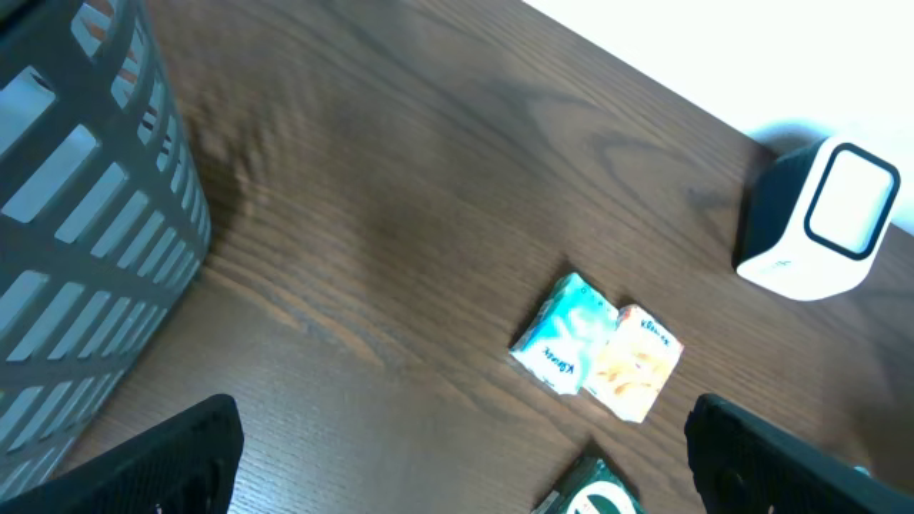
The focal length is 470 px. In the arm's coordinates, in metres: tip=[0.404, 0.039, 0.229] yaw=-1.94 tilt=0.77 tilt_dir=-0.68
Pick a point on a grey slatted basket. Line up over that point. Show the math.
Grey slatted basket: at (103, 212)
Spot straight below the gripper: (357, 395)
Gap right in the image ≈ -0.116 m
Gap up in the image ≈ 0.073 m
Image right, in the arm's axes = (cos(yaw), sin(yaw)) = (cos(-1.94), sin(-1.94)) = (-0.361, -0.933)
Image up, in the arm's axes = (-sin(yaw), cos(yaw)) = (0.933, -0.361)
Move = gap right * image right + gap up * image up = -0.116 * (-0.361, -0.933) + 0.073 * (0.933, -0.361) = (0.110, 0.082) m
Goal = tip + move = (0.404, 0.039) + (0.110, 0.082) = (0.514, 0.121) m
Length of the move = sqrt(0.110^2 + 0.082^2) = 0.137 m
Lined up already (within 0.02 m)? 0.137 >= 0.02, so no
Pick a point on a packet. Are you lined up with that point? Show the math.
Packet: at (566, 336)
Spot straight below the gripper: (357, 395)
Gap right in the image ≈ 0.140 m
Gap up in the image ≈ 0.041 m
Image right, in the arm's axes = (cos(yaw), sin(yaw)) = (cos(-1.94), sin(-1.94)) = (-0.361, -0.933)
Image up, in the arm's axes = (-sin(yaw), cos(yaw)) = (0.933, -0.361)
Move = gap right * image right + gap up * image up = 0.140 * (-0.361, -0.933) + 0.041 * (0.933, -0.361) = (-0.012, -0.145) m
Goal = tip + move = (0.404, 0.039) + (-0.012, -0.145) = (0.392, -0.106) m
Length of the move = sqrt((-0.012)^2 + (-0.145)^2) = 0.145 m
Lined up (within 0.02 m)? 0.145 >= 0.02, so no
